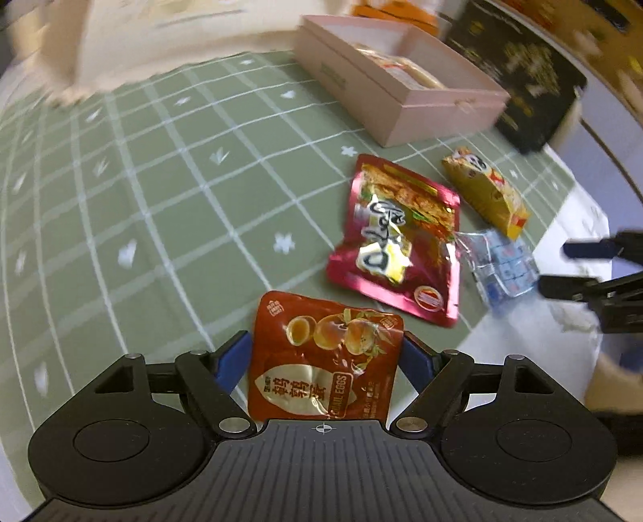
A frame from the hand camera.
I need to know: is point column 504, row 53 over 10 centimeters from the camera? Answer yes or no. Yes
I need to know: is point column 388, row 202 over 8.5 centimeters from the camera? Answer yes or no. Yes
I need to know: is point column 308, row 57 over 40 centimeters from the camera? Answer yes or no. No
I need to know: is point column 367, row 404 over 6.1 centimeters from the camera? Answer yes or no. Yes
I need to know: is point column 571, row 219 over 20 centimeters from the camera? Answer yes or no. Yes
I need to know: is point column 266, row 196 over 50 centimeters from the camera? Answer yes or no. No
